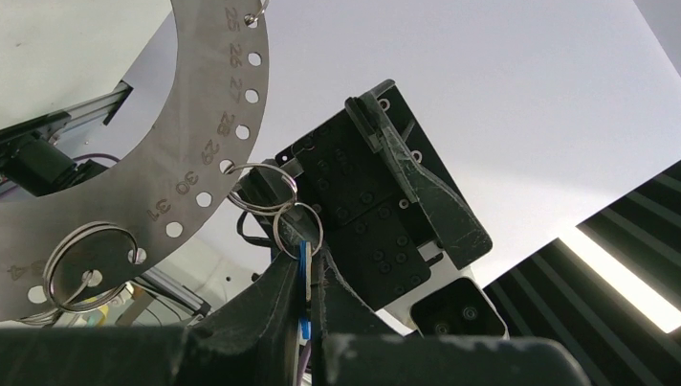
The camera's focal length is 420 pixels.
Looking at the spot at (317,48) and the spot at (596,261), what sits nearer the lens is the spot at (317,48).
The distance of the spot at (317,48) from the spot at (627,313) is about 204.3 cm.
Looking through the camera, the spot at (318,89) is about 77.9 cm away.
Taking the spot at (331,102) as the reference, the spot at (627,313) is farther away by 119.5 cm.
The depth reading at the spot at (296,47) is 74.9 cm.
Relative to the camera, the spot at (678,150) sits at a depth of 88.4 cm.
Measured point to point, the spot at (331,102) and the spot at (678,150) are 72.9 cm apart.
